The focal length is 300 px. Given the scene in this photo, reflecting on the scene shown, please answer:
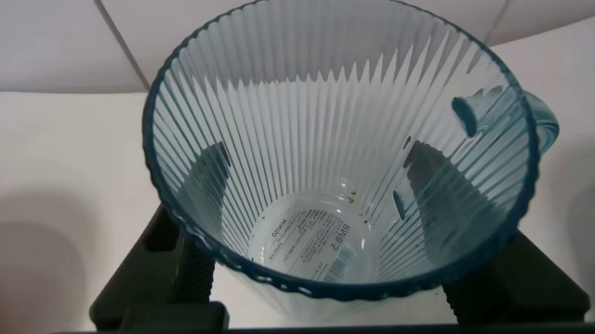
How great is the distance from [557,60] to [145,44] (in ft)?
1.338

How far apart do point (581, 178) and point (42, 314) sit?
0.396 m

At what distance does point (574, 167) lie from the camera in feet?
0.762

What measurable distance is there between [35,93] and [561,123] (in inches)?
20.24

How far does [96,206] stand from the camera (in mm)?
239

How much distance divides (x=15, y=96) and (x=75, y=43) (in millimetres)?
107

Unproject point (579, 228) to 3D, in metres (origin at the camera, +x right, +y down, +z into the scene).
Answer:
(0.199, 0.044, 0.206)

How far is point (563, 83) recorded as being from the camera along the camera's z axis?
0.919ft

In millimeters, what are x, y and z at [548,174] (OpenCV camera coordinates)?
(199, 7, 230)

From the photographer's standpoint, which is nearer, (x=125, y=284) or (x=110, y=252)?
(x=125, y=284)

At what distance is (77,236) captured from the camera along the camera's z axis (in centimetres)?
22.5

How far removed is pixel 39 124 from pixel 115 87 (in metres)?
0.079

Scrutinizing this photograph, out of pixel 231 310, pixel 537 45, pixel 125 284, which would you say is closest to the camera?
pixel 125 284

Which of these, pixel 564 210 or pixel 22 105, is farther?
pixel 22 105

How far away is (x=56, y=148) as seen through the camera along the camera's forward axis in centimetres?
27.4

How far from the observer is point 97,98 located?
0.309 metres

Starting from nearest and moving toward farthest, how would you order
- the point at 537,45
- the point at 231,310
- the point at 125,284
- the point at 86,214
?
1. the point at 125,284
2. the point at 231,310
3. the point at 86,214
4. the point at 537,45

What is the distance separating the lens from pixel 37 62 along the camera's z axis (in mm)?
296

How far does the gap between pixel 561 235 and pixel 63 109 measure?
44.3 centimetres

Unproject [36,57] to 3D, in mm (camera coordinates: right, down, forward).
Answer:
(-250, -107, 291)

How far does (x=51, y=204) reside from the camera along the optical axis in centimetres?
24.1

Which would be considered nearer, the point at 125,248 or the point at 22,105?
the point at 125,248

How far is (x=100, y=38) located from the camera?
0.283 metres
